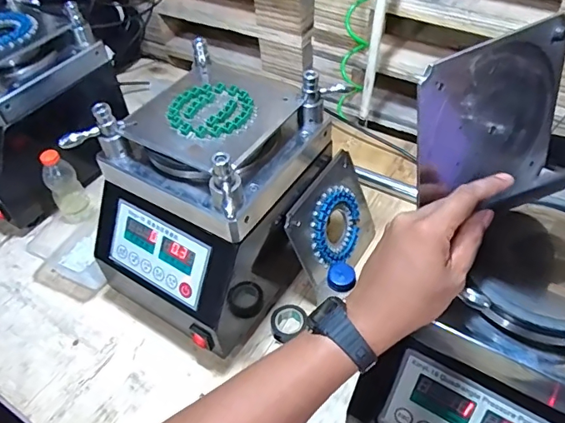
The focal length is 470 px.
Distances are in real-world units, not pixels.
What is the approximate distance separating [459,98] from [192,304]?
374mm

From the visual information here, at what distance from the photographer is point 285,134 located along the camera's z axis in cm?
60.1

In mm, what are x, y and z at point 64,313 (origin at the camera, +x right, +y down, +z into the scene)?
(-326, 153, 709)

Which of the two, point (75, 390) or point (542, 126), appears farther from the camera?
point (75, 390)

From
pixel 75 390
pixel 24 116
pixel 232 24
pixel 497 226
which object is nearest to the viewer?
pixel 497 226

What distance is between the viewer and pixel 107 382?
634 mm

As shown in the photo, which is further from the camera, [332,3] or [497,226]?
[332,3]

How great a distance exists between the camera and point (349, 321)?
14.18 inches

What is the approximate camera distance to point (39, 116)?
772mm

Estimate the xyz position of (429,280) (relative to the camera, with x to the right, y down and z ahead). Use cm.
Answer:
(10.9, 5.1, 35.1)

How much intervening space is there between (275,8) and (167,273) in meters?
0.715

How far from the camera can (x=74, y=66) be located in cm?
78.0

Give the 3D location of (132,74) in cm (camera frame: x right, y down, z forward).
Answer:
(-38.1, -34.7, 119.8)

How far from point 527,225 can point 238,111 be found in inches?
13.21

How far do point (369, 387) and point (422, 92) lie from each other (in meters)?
0.290

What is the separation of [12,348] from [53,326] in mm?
59

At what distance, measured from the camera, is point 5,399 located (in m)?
0.621

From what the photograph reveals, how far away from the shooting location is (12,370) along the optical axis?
65.4cm

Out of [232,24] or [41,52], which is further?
[232,24]

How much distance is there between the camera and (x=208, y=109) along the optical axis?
22.80 inches

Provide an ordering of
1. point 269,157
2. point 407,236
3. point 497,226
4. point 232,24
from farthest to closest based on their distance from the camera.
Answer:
1. point 232,24
2. point 269,157
3. point 497,226
4. point 407,236

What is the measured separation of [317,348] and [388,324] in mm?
56

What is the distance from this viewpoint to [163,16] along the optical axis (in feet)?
4.292
